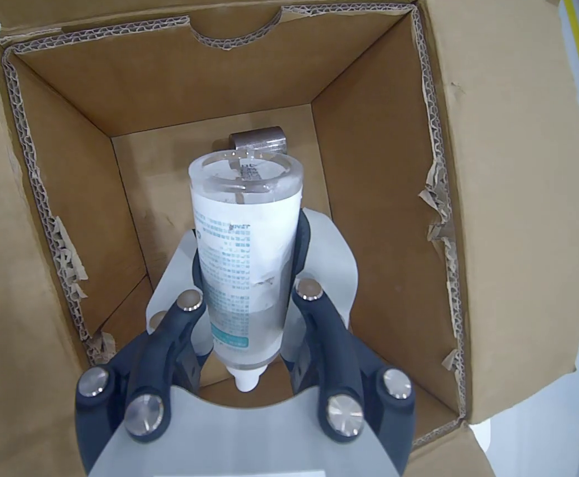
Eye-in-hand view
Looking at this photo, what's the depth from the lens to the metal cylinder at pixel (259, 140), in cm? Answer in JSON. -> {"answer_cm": 25.2}
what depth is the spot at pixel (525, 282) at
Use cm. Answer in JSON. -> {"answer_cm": 20.6}
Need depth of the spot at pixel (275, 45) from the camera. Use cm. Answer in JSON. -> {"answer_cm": 16.3}
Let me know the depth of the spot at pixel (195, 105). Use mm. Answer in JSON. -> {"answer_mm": 222}
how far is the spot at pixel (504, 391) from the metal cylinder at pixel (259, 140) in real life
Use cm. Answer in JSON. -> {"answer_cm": 28.6}
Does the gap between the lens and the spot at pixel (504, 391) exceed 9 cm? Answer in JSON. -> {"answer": true}
